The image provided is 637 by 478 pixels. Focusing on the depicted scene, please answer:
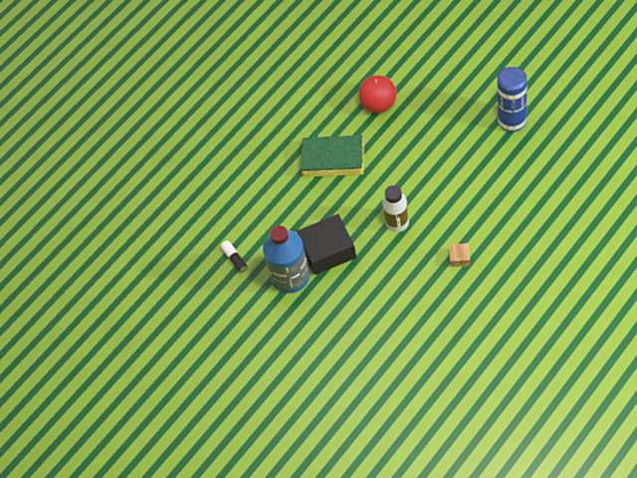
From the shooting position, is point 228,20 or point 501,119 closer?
point 501,119

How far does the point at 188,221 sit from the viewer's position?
100.73 inches

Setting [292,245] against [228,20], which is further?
[228,20]

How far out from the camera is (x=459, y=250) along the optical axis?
2.432 m

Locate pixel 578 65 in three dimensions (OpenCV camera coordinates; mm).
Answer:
(495, -330, 2641)

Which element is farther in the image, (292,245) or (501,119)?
(501,119)

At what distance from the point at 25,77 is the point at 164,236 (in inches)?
19.96

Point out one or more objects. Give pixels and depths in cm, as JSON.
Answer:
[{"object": "battery", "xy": [234, 256], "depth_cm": 248.5}]

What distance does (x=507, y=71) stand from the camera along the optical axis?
2.485 metres

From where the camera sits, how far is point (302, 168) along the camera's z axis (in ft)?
8.398

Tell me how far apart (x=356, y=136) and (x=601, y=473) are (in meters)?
0.775

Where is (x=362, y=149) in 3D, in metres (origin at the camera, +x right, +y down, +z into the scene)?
(0.082, -0.165, 2.572)

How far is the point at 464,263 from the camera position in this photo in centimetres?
242.9

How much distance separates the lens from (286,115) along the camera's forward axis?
8.734 ft

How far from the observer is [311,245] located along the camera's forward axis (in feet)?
8.027

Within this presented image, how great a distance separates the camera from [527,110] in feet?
8.530

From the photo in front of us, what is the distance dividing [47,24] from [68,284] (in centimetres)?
63.5

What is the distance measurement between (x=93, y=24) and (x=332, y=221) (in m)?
0.740
